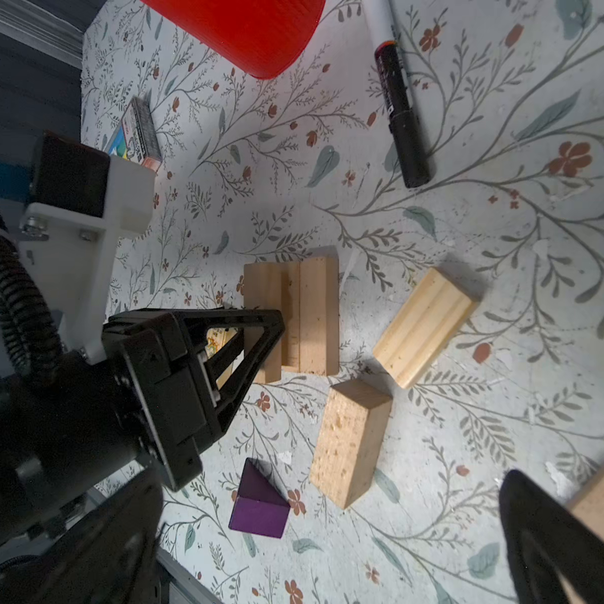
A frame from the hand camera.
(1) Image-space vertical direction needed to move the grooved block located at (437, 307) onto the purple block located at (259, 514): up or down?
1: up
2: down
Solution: 2
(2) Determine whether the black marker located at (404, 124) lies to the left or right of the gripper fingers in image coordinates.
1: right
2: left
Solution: 1
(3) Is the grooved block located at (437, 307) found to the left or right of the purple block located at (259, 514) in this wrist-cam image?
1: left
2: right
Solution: 2
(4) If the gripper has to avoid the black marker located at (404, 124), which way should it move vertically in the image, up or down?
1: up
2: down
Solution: 2
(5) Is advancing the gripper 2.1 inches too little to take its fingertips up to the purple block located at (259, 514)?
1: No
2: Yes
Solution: 2
